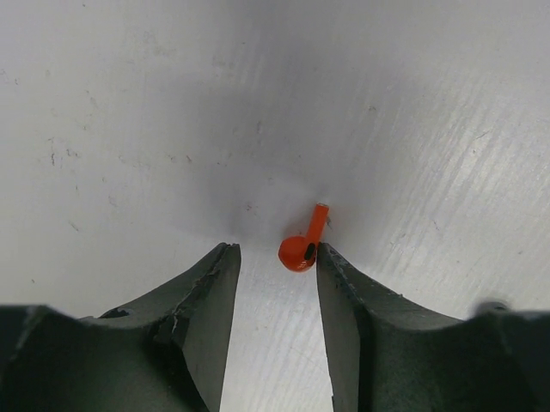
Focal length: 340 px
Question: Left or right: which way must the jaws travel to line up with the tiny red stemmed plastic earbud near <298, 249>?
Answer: Right.

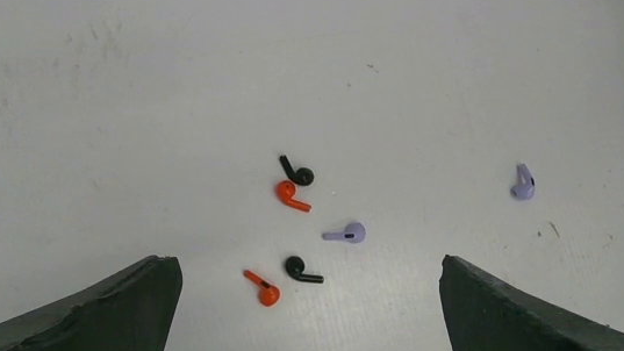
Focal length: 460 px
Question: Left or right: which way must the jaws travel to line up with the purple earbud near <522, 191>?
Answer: Right.

